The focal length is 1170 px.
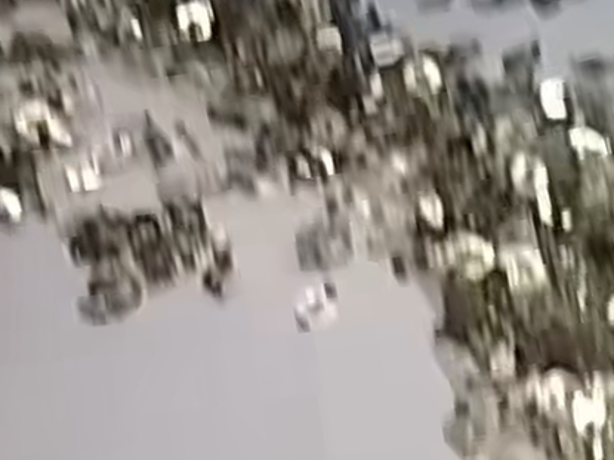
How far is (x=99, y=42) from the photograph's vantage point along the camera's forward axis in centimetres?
62.8

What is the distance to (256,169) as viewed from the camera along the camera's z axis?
55.0 cm

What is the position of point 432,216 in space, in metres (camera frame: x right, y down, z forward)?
(0.055, -0.006, 0.519)

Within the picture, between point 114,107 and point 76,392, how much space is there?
7.49 inches

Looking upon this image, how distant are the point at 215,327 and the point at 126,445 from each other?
0.236 ft

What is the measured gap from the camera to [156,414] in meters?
0.435

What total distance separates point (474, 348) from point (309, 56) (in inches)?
7.95

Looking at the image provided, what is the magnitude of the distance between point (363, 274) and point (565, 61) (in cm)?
18.8

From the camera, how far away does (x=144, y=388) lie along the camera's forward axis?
0.446 metres

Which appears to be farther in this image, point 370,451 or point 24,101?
point 24,101

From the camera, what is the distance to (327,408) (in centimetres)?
44.7

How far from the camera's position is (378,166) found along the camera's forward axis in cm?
54.8

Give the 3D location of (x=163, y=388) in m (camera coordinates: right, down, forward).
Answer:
(-0.054, 0.059, 0.446)

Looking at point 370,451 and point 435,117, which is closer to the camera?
point 370,451

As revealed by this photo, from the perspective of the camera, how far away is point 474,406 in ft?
1.474

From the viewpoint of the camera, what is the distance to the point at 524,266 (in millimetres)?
490

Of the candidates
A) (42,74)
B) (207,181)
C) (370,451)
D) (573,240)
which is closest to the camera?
(370,451)

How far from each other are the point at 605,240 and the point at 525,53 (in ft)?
0.506

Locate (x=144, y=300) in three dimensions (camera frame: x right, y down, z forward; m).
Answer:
(-0.068, 0.029, 0.492)

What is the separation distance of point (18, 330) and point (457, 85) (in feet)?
0.826

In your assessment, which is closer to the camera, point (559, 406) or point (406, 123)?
point (559, 406)

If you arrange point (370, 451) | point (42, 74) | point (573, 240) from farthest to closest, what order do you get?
point (42, 74)
point (573, 240)
point (370, 451)

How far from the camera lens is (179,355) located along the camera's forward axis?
461 mm
